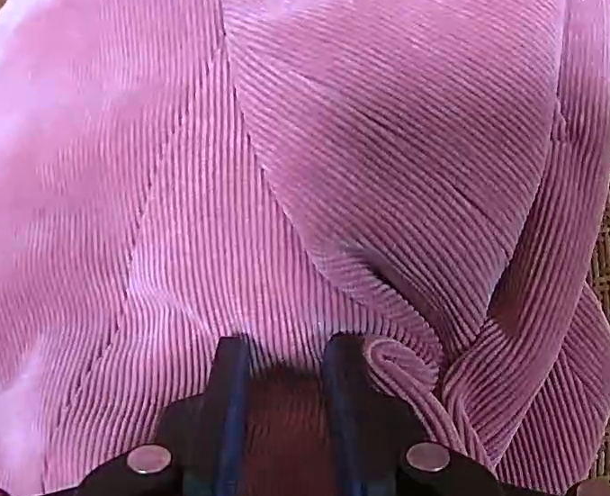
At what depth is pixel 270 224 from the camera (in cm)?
11.6

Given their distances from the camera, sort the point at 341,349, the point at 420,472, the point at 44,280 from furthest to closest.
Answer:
the point at 44,280 → the point at 341,349 → the point at 420,472

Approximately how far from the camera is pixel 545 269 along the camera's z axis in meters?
0.115

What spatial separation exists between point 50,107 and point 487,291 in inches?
4.70

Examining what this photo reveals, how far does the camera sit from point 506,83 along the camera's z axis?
0.109 meters

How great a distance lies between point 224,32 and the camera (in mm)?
122

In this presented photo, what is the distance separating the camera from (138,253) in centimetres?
12.1

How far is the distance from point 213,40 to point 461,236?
0.237 ft

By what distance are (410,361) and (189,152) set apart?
0.217 feet

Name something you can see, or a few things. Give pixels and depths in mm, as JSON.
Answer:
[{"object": "pink corduroy garment", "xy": [272, 113], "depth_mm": 115}]

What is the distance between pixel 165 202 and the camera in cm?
12.2

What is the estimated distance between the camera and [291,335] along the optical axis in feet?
0.364

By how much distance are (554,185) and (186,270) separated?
0.085 meters

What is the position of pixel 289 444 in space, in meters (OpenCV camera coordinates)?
(-0.003, 0.039, 0.105)

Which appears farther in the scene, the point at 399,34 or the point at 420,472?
the point at 399,34

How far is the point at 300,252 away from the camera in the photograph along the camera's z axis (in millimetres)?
114

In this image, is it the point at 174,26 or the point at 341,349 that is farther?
the point at 174,26

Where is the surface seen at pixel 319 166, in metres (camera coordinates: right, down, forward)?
(0.003, -0.017, 0.112)
